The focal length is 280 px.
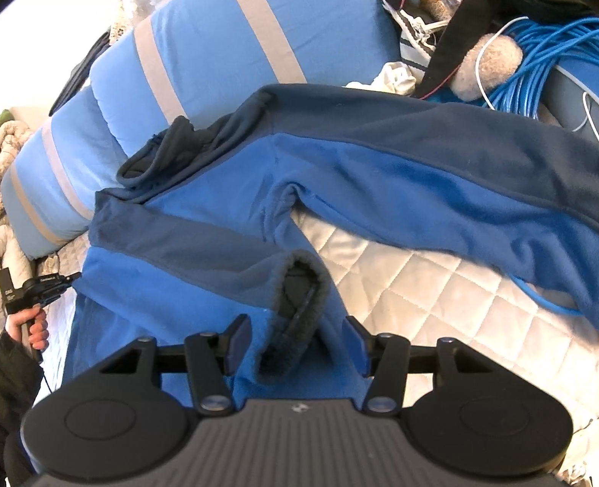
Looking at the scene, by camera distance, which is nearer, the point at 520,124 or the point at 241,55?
the point at 520,124

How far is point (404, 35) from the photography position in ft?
1.05

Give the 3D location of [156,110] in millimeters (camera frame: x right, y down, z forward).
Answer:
(-271, -256, 448)

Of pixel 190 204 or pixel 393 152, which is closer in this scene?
pixel 393 152

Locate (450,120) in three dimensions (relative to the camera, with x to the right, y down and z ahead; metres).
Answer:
(0.164, -0.136, 0.257)

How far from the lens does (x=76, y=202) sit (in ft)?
1.88

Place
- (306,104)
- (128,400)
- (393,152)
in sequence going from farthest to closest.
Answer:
1. (306,104)
2. (393,152)
3. (128,400)

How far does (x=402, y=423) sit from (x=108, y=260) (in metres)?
0.49

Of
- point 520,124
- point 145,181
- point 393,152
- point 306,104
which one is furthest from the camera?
point 145,181

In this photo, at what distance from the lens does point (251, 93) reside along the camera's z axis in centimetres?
41.5

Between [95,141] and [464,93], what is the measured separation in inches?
28.15

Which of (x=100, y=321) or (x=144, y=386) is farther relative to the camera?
(x=100, y=321)

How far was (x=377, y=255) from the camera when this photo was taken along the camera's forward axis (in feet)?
0.90

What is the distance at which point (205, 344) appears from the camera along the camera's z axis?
8.7 cm

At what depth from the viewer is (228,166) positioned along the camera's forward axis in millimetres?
425

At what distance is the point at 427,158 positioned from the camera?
26.2 cm

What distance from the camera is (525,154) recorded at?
0.620 feet

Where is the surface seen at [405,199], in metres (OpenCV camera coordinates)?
(0.109, -0.046, 0.276)

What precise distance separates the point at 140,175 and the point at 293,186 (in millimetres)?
316

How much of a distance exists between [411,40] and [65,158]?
0.77m

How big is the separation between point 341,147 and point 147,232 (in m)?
0.33

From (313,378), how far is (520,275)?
202 mm

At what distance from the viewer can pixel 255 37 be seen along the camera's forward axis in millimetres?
352
